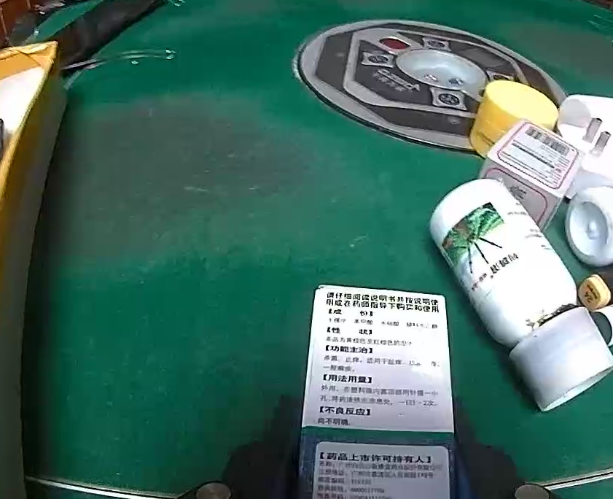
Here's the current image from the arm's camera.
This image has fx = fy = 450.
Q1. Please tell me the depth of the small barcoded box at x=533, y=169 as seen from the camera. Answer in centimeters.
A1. 15.7 centimeters

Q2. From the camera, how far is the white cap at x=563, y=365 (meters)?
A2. 0.112 meters

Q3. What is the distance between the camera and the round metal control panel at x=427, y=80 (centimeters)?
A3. 26.8 centimeters

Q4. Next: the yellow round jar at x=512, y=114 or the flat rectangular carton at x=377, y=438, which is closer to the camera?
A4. the flat rectangular carton

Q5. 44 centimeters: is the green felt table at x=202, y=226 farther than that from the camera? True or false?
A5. false

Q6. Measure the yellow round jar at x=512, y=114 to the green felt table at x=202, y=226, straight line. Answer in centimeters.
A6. 14.8 centimeters

